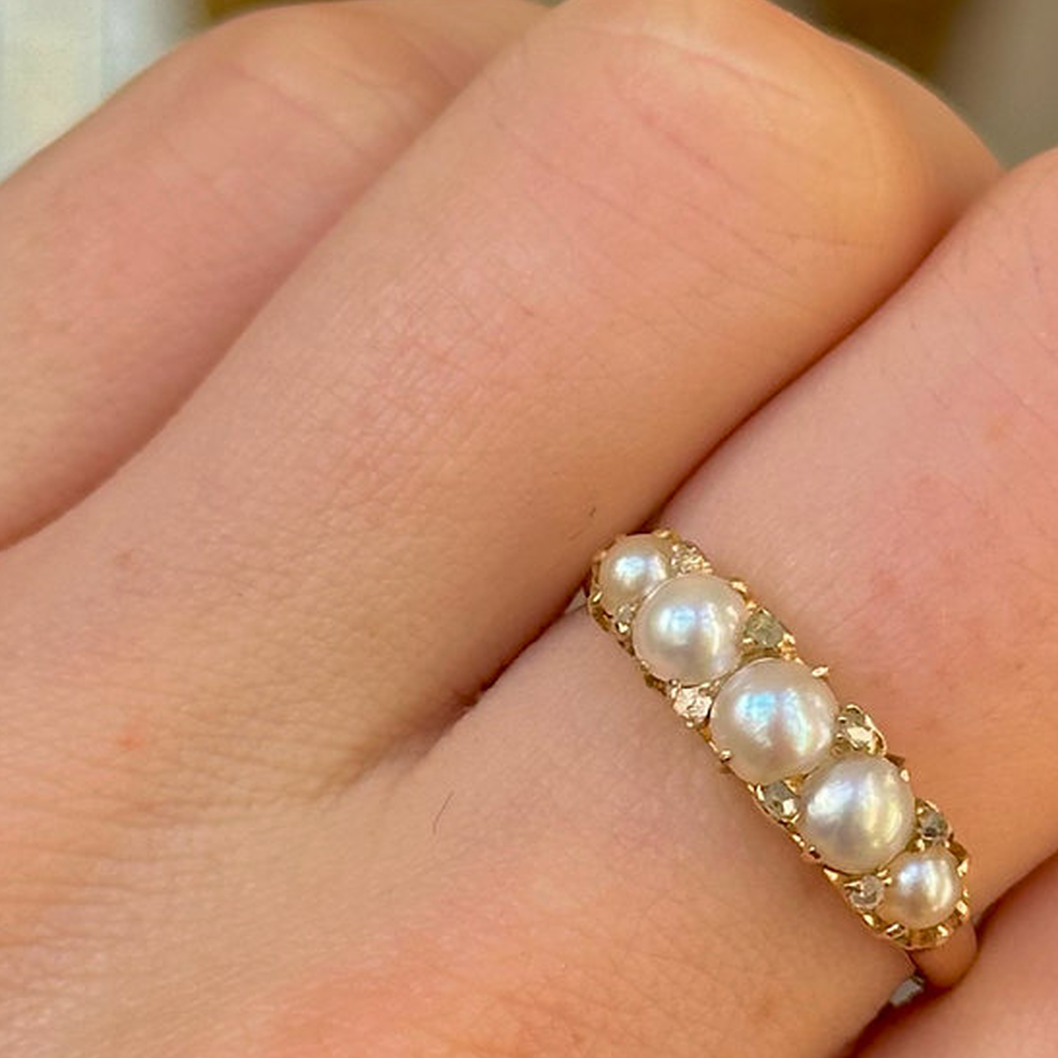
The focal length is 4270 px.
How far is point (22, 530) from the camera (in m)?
0.15
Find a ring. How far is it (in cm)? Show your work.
Pixel: (790, 745)
Opposite edges: (619, 540), (973, 962)
Size in the image = √((973 - 619)² + (962 - 540)²) = 551 px
Physical size ≈ 1.8 cm
Depth = focal length × physical size / size in the image = 4270 × 1.8 / 551 = 13.9 cm
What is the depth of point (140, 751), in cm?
14.6
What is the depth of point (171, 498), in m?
0.15
